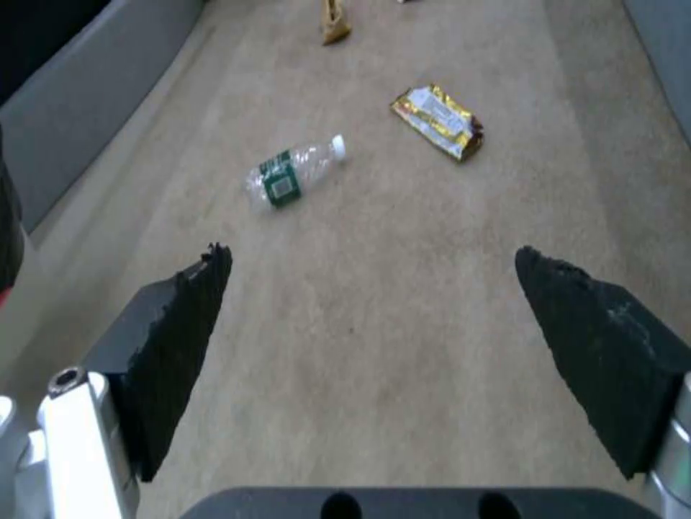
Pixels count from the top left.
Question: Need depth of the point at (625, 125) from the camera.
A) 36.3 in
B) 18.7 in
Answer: B

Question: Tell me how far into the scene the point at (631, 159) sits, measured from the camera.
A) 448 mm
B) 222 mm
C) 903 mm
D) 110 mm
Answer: A

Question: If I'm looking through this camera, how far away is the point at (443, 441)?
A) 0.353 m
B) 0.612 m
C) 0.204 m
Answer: A

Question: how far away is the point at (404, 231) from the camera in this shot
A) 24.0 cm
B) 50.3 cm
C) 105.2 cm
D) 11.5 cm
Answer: B

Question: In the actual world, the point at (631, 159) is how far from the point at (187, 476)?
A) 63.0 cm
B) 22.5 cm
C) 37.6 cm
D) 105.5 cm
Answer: A

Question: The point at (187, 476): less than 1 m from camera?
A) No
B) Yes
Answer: B

